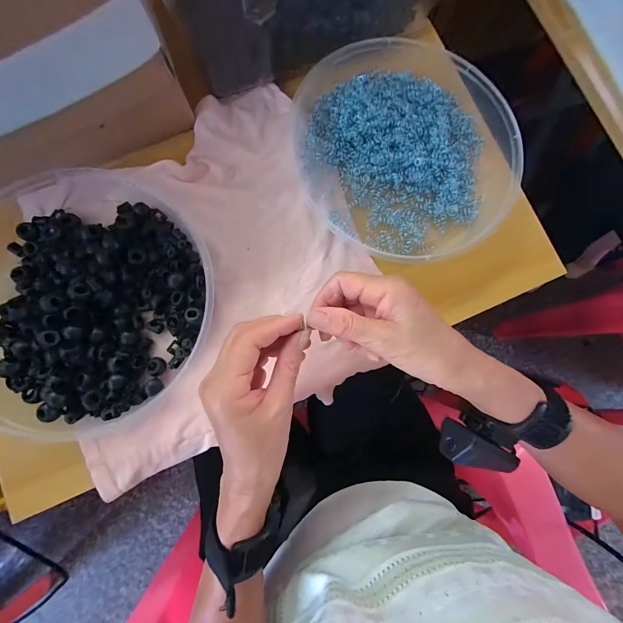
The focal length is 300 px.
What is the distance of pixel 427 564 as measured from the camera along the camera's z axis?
234mm

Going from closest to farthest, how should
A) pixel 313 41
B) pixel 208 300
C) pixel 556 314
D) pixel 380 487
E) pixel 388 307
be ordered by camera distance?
pixel 388 307, pixel 208 300, pixel 313 41, pixel 380 487, pixel 556 314

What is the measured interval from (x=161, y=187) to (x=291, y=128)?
0.490 ft

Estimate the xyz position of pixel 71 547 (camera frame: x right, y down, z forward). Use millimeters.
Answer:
(-583, 571, 735)

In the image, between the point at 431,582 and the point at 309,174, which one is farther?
the point at 309,174

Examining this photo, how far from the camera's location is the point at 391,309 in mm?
214

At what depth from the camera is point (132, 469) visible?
279 millimetres

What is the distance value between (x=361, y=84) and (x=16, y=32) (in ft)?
0.912

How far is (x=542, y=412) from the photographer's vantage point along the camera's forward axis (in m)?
0.216

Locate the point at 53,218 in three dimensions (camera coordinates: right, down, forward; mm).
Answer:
(-255, -93, 296)

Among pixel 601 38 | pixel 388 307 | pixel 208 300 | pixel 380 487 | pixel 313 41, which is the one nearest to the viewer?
pixel 388 307

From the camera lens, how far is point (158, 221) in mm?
297

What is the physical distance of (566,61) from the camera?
0.432 metres

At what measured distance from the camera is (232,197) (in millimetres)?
315

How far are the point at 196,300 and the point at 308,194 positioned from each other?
0.158 meters

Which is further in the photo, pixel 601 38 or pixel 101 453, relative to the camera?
pixel 601 38

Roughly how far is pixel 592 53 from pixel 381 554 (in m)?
0.685

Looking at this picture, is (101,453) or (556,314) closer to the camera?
(101,453)

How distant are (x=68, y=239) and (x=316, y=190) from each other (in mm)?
249

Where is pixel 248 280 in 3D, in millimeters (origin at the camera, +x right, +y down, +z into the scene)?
(-64, -32, 303)

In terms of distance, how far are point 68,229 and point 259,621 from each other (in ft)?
1.281

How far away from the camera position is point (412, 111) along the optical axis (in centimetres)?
30.6

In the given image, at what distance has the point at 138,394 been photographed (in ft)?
0.908
